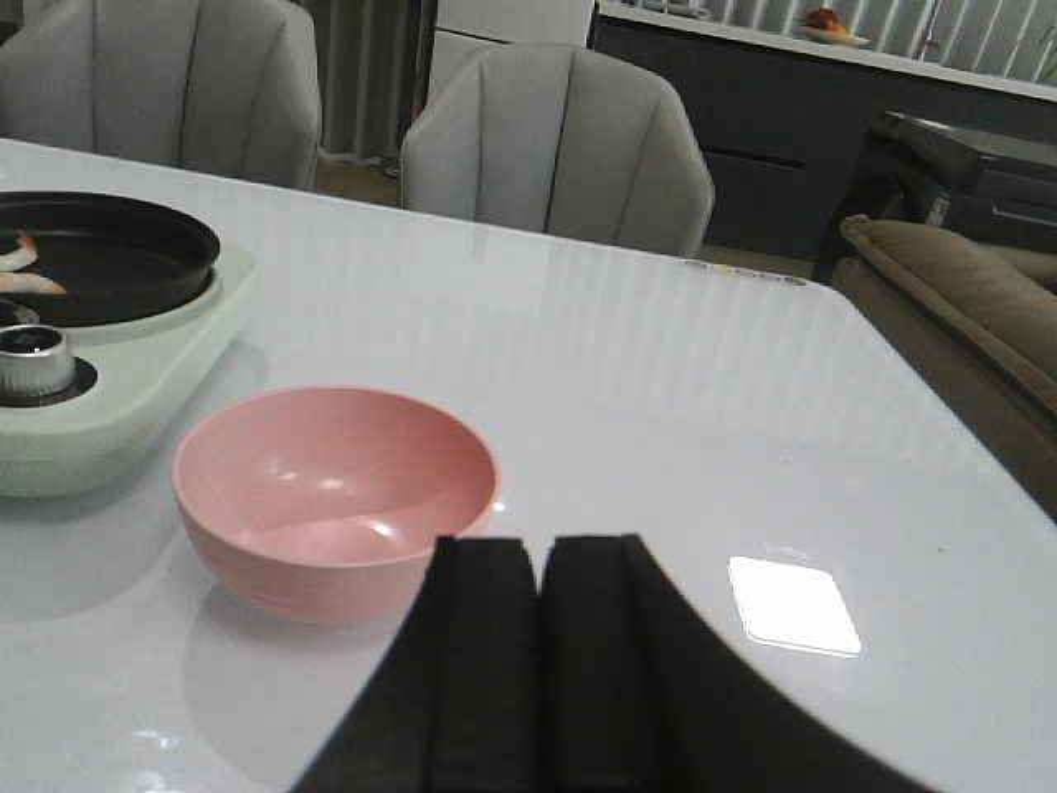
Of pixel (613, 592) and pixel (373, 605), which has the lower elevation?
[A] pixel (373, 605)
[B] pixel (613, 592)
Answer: [A] pixel (373, 605)
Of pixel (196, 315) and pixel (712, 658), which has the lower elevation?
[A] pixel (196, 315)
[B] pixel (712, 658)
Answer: [A] pixel (196, 315)
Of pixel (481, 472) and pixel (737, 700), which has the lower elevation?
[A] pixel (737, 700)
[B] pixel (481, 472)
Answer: [B] pixel (481, 472)
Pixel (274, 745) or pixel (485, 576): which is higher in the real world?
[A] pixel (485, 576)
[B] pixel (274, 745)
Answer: [A] pixel (485, 576)
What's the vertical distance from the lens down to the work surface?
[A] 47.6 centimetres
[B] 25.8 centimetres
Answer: [B] 25.8 centimetres
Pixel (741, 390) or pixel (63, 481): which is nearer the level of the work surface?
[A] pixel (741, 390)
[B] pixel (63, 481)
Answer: [A] pixel (741, 390)
